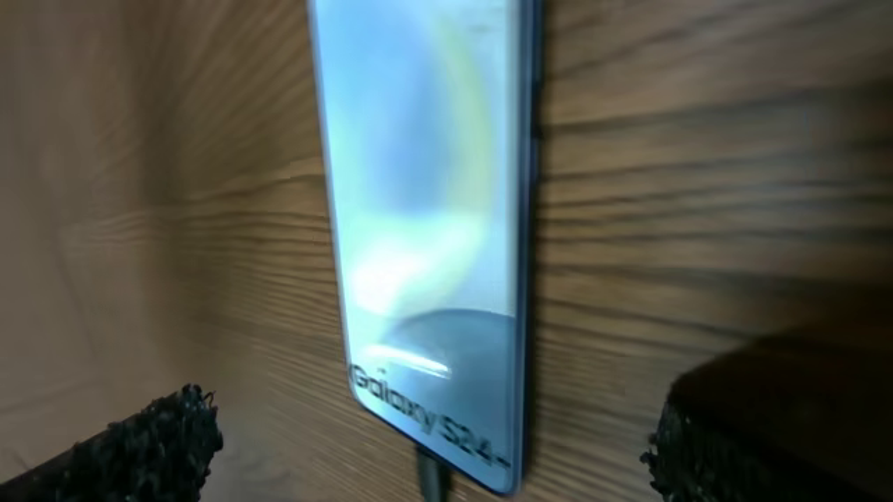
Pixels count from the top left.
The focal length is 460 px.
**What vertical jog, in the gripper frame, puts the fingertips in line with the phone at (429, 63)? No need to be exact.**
The TCP, moving up or down in the gripper's frame to center on the phone at (429, 63), needs to go 7 centimeters up.

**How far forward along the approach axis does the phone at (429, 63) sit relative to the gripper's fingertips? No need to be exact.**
To be level with the phone at (429, 63), the gripper must still advance 5 centimeters.

